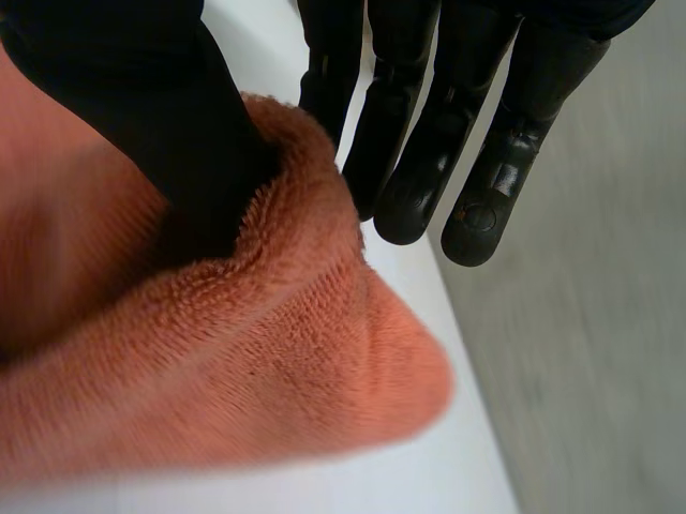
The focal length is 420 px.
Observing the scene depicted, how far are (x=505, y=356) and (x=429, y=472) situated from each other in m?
0.29

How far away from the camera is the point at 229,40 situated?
0.37 metres

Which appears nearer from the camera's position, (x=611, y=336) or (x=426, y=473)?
(x=426, y=473)

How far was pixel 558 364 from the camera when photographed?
1.861 ft

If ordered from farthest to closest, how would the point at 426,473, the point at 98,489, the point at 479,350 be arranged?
the point at 479,350, the point at 426,473, the point at 98,489

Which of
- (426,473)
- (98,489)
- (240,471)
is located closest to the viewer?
(98,489)

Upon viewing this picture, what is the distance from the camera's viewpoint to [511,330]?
1.984 ft

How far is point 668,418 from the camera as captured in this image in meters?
0.50

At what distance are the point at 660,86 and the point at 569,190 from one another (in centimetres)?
16.4

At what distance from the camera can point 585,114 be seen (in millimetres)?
581

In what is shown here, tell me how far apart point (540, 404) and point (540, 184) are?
0.31 metres

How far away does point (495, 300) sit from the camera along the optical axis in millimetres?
621

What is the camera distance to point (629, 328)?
1.736 ft

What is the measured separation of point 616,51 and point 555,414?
0.50m

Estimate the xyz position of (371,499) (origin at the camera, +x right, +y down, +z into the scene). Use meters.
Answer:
(0.022, 0.169, 0.287)

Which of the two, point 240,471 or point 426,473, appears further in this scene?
point 426,473

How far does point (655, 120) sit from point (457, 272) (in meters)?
0.32

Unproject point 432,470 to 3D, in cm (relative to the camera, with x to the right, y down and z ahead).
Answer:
(8.3, 19.4, 37.5)

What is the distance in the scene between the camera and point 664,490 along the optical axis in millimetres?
495

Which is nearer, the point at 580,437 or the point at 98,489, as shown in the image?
the point at 98,489

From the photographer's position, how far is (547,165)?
602mm

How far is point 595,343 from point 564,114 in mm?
320

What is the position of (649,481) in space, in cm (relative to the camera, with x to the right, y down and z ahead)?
(37.2, 27.4, 50.3)
